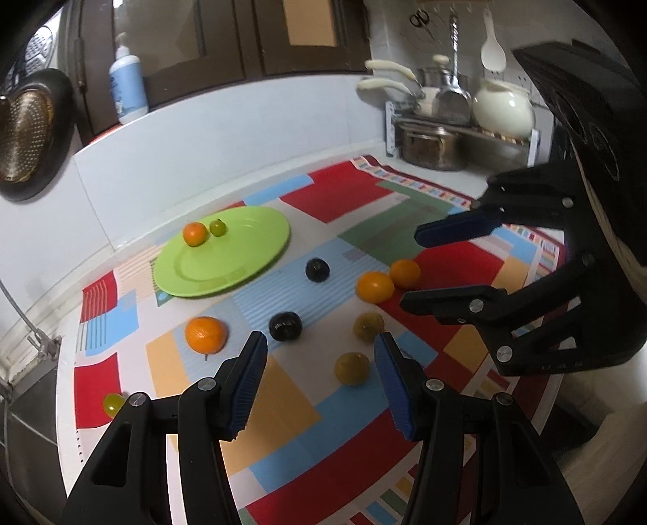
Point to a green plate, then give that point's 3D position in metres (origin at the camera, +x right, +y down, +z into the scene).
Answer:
(226, 266), at (-0.127, -0.010, 0.319)

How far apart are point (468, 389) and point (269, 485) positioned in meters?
0.173

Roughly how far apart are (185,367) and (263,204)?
0.333 meters

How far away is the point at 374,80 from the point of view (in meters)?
0.445

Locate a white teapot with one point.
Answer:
(504, 107)

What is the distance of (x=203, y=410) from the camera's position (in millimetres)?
62

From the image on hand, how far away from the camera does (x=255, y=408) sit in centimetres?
17.7

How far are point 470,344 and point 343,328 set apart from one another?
12.4 centimetres

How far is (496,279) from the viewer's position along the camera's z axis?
24.9cm

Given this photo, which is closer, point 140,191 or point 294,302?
point 294,302

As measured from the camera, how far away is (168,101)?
32.0 cm

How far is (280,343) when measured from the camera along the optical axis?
8.85 inches

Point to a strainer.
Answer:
[24,137]

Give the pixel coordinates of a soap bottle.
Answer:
(127, 87)

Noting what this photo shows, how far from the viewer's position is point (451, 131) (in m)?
0.454

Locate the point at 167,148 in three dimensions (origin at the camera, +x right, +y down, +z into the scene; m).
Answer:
(-0.263, -0.217, 0.327)

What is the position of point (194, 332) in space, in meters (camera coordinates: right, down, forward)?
(-0.116, 0.053, 0.202)

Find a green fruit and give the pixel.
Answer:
(113,403)

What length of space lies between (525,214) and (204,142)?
1.521 feet

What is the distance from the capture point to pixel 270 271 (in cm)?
30.6

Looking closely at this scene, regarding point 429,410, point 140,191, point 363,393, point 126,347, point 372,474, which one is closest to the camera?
point 429,410

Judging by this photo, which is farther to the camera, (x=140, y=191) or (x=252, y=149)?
(x=252, y=149)
